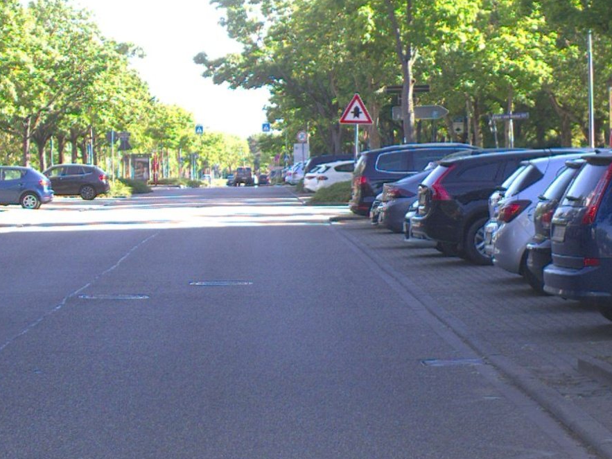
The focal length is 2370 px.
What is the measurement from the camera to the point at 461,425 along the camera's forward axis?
13722 millimetres

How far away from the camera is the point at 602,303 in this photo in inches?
754

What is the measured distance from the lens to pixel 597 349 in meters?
18.4

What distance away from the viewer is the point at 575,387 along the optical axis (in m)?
15.7

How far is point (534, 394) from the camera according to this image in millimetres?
15600

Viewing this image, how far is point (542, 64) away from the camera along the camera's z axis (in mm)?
79265

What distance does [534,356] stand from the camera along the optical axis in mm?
18250

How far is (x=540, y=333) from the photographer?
2027cm

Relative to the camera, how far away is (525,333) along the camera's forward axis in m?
20.3
